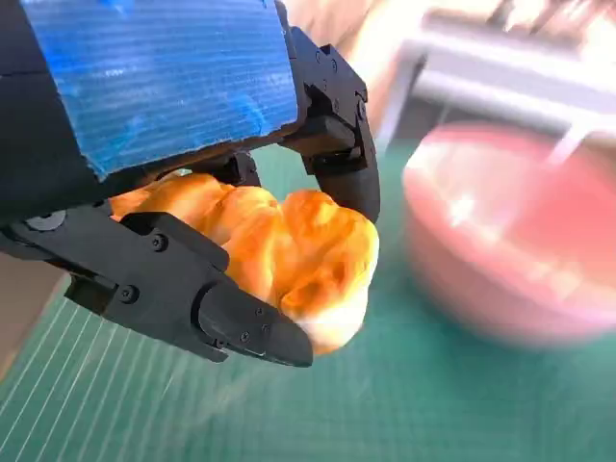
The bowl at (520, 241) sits 35.0 cm from the camera.
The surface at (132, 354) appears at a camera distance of 23.6 cm.
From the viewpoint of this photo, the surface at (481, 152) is 35.6 cm away.
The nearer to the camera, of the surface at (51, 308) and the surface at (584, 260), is the surface at (51, 308).
